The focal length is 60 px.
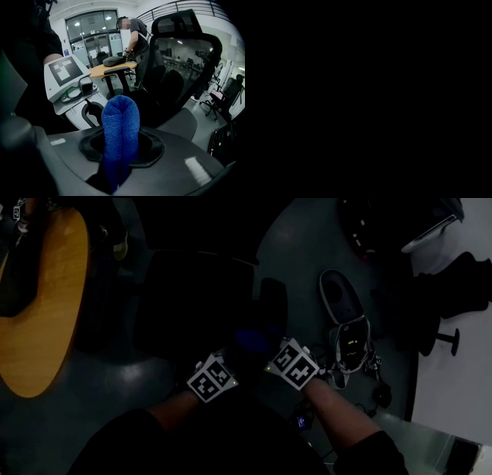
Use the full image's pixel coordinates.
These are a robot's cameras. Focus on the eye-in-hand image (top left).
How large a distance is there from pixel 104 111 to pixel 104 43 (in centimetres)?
472.2

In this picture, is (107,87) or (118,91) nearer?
(118,91)

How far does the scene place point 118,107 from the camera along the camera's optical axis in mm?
87

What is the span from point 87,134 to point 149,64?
58.1 cm

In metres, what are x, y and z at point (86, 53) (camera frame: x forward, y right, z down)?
(2.909, -2.395, -2.760)

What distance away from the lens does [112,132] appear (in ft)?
0.22

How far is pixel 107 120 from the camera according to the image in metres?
0.07

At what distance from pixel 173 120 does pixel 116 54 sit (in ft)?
15.62

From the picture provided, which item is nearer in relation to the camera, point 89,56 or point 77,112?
point 77,112

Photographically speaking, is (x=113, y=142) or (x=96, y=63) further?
(x=96, y=63)

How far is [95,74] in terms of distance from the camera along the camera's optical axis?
0.70 m

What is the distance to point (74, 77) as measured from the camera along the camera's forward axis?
0.08 metres

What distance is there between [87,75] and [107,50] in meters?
4.58

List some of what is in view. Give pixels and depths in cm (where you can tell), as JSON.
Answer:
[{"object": "person", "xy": [137, 38]}, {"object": "cloth", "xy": [120, 118], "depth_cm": 7.9}]

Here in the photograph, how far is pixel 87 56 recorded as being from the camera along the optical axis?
3.06m

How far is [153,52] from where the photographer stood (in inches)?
15.03

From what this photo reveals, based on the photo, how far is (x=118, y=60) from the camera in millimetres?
889

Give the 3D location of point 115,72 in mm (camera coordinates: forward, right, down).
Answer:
(488, -66, -203)
